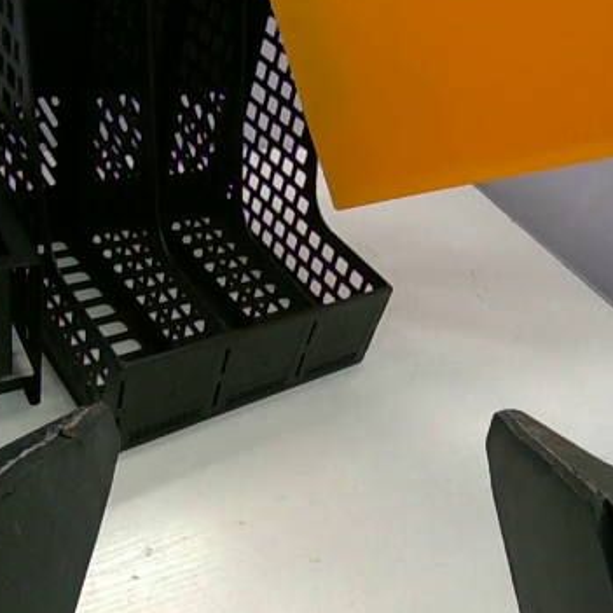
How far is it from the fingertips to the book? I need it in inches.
16.0 in
